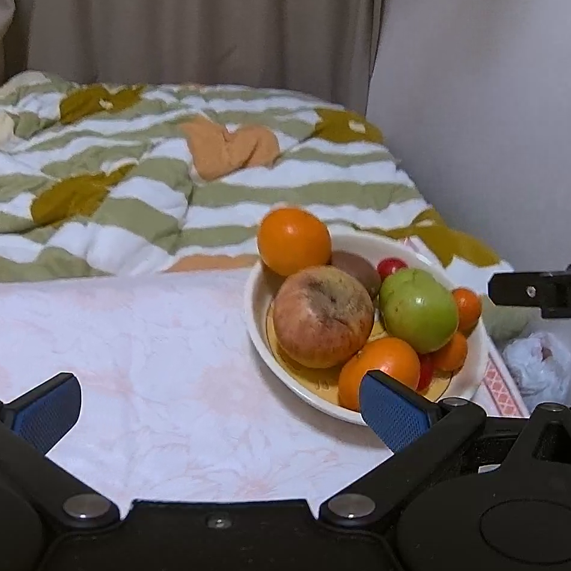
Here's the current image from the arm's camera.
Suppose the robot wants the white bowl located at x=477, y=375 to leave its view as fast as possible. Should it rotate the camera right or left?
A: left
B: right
A: left
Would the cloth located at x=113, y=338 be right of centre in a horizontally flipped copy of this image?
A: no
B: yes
B: yes
